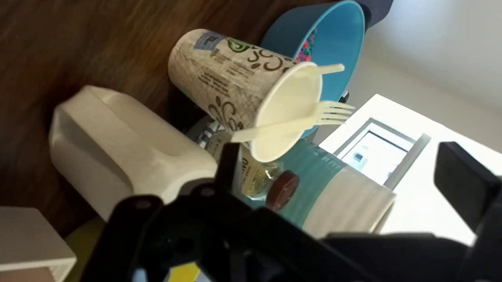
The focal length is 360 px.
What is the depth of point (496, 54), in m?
1.572
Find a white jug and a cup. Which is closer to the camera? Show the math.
White jug: pixel (122, 155), depth ≈ 21.6 cm
Cup: pixel (236, 78), depth ≈ 27.0 cm
Depths: 21.6 < 27.0
Answer: white jug
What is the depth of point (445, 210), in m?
1.316
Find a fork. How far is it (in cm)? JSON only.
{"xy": [330, 113], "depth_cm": 34.7}
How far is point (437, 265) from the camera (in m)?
0.086
